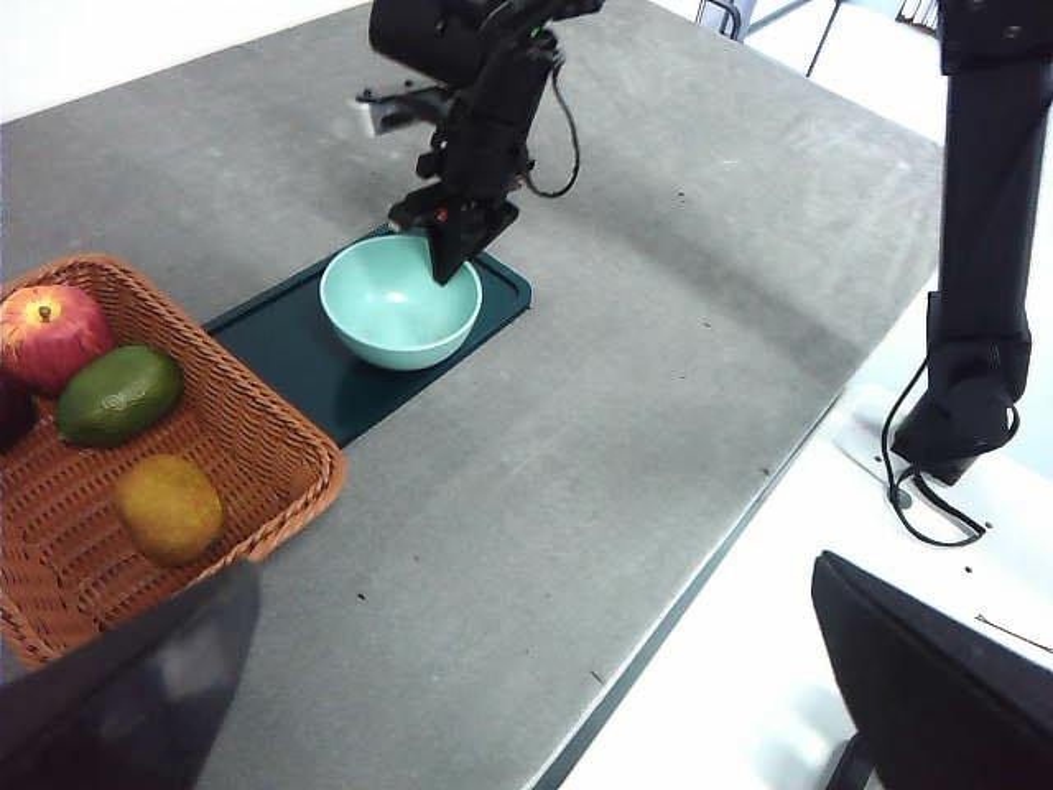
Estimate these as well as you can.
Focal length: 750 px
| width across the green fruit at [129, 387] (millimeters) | 56 |
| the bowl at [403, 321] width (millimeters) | 123 |
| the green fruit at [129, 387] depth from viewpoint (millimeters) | 495 |
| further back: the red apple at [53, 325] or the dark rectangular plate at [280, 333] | dark rectangular plate |
